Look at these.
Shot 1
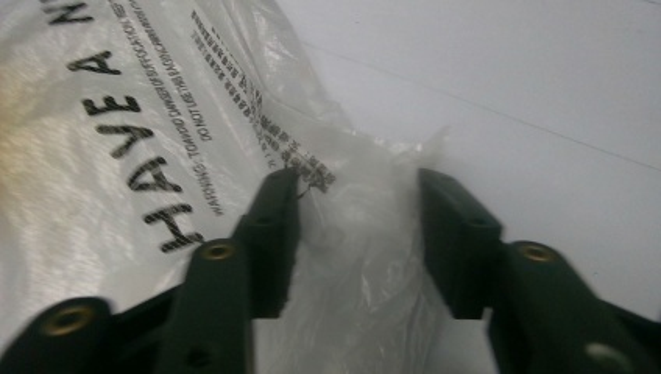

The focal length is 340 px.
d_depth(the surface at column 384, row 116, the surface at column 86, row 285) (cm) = 3.1
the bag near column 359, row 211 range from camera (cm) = 9.9
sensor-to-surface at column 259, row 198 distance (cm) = 8.5
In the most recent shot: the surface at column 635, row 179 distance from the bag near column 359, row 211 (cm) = 10.1
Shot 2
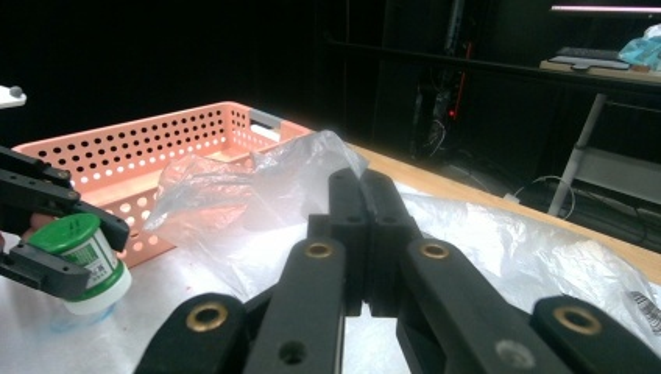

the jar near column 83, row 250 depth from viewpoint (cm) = 20.1
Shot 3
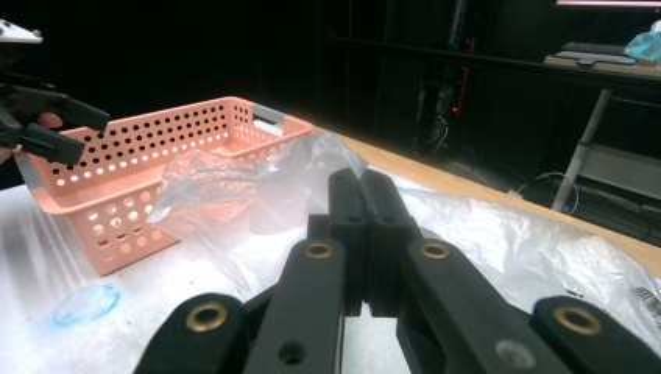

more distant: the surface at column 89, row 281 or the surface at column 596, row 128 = surface at column 596, row 128
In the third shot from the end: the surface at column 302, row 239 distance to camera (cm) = 9.8
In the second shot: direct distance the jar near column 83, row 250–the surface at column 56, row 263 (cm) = 1.5
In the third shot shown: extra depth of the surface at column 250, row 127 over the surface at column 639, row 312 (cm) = 29.0
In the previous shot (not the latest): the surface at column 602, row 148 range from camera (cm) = 138.6
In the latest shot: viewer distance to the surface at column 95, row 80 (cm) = 93.0
